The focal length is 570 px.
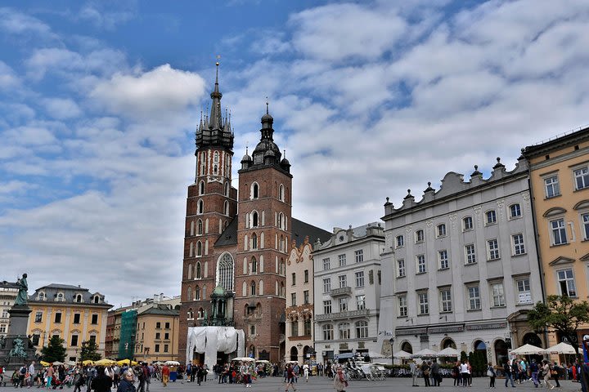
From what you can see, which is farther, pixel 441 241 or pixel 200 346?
pixel 200 346

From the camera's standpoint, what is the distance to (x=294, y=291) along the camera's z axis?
216ft

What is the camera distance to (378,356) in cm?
4438

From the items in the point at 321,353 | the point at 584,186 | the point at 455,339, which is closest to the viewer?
the point at 584,186

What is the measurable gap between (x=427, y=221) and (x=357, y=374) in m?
13.9

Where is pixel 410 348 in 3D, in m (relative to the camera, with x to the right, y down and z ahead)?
(9.47, 12.48, 46.41)

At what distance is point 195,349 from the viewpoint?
2603 inches

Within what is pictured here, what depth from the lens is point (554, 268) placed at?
3650 centimetres

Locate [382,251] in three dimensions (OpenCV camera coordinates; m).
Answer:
(8.20, 5.22, 52.88)

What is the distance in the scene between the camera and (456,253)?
4316 cm

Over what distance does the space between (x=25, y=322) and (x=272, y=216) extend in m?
39.8

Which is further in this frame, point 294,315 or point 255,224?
point 255,224

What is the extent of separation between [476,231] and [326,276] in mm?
20855

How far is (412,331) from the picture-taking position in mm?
45656

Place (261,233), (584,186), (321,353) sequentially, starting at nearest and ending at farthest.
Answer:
(584,186) → (321,353) → (261,233)

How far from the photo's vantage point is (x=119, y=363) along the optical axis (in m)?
53.9

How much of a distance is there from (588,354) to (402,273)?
3280 centimetres

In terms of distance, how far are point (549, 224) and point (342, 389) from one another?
23.8 metres

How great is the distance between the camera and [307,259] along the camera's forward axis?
211ft

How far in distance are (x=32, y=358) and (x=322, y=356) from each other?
90.9 ft

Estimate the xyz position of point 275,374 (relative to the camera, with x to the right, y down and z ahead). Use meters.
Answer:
(-2.15, 20.02, 63.53)

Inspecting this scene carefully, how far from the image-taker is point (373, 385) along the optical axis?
33.1 metres

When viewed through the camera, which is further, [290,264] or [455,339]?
[290,264]
